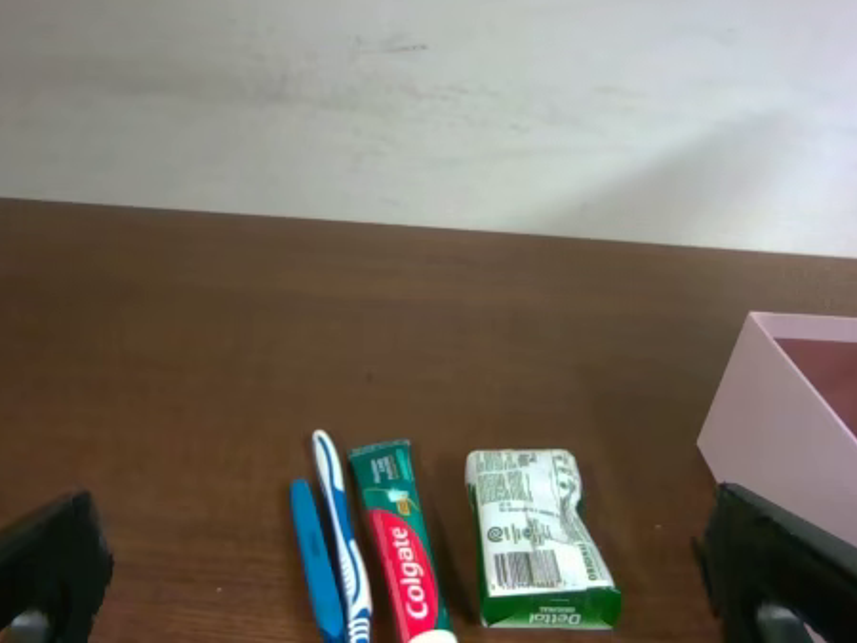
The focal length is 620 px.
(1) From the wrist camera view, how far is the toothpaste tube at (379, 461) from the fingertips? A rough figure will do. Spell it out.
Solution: twenty-four centimetres
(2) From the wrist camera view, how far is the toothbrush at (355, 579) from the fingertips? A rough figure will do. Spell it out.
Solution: nineteen centimetres
